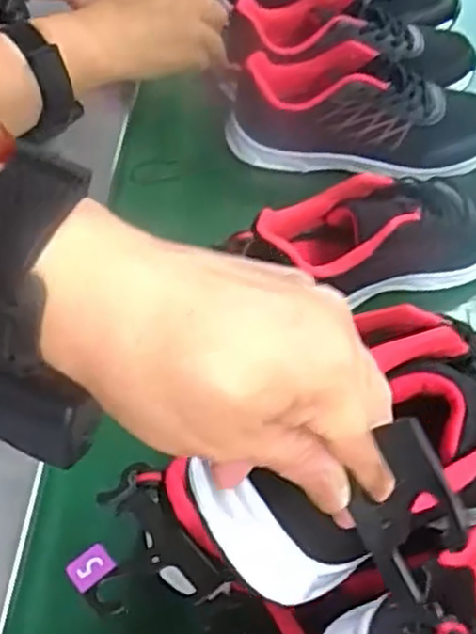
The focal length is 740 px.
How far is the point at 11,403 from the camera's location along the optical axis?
0.235 metres

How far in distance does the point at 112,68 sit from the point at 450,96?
0.321 m

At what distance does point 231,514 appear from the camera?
0.301m

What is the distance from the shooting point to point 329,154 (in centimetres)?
68.6

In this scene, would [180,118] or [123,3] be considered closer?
[123,3]

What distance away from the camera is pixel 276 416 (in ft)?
0.696

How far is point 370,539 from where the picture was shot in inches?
9.49

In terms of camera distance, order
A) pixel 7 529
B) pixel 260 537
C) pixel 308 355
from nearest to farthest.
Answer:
pixel 308 355, pixel 260 537, pixel 7 529

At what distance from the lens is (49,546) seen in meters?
0.459

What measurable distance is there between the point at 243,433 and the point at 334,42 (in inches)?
22.55

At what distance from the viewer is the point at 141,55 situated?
1.879 ft

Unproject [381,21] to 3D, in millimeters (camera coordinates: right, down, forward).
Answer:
(140, -287, 731)

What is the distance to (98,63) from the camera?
0.560m

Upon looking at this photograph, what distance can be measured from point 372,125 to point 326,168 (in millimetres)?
57

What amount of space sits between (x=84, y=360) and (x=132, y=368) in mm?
13

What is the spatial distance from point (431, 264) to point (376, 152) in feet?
0.452

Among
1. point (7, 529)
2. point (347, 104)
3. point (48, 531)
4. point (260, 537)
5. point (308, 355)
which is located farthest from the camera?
point (347, 104)

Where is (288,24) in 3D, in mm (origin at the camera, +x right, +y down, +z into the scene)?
(50, -286, 739)

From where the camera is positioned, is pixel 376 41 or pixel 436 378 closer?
pixel 436 378

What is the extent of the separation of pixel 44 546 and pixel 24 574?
19 millimetres

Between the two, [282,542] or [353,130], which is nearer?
[282,542]

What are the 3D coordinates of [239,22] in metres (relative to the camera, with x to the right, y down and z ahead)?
(0.002, -0.295, 0.756)

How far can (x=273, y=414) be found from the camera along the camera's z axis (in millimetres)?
210
